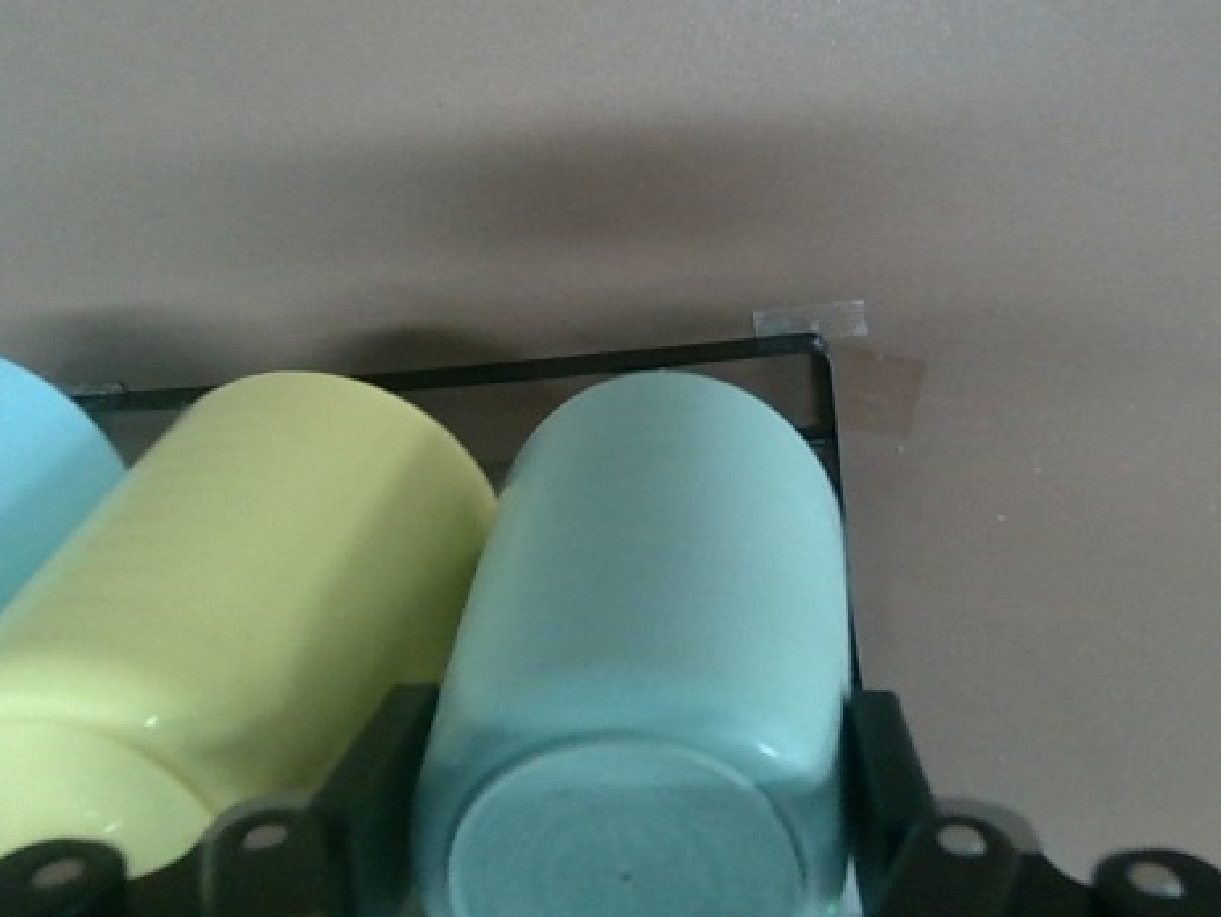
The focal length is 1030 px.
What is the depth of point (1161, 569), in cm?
30.1
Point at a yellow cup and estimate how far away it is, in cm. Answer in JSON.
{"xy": [212, 630], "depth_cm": 14.5}
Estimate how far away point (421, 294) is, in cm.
28.0
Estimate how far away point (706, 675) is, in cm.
13.3
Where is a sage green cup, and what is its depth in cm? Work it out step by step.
Location: (632, 630)
Opposite edges: (445, 683), (849, 683)
Span in pixels = 849 - 445 = 404 px
Actual span ≈ 5.8 cm
Distance = focal length · actual span / span in pixels = 1030 · 5.8 / 404 = 14.8 cm
